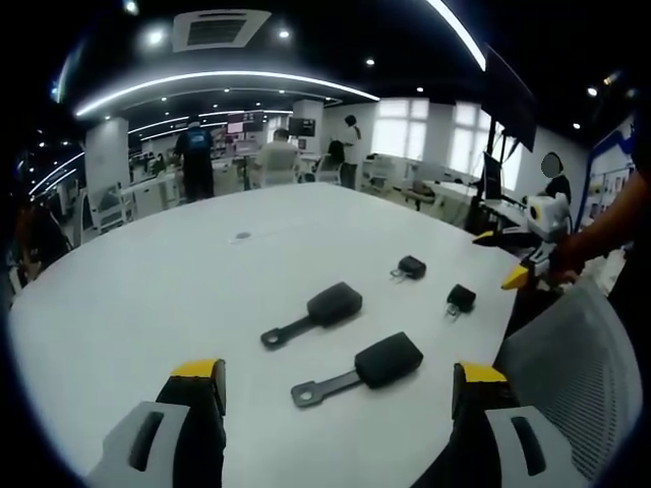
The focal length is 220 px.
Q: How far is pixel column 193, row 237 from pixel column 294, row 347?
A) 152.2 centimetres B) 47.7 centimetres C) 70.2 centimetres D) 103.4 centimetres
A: B
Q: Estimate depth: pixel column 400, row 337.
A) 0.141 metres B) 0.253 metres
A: B
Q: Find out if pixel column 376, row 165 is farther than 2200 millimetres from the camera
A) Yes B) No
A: A
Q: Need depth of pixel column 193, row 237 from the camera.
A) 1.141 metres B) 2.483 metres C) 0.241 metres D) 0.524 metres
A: D
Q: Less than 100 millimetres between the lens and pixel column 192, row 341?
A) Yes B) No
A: B
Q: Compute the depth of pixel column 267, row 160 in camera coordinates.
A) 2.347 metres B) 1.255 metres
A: A
